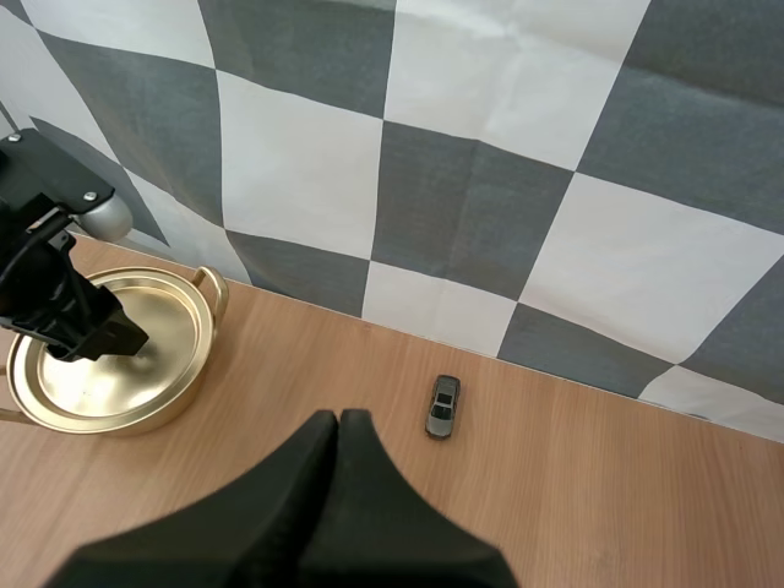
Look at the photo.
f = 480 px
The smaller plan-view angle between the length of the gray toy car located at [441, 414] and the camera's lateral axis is 77°.
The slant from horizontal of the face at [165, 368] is 4°.
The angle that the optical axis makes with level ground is 55°.
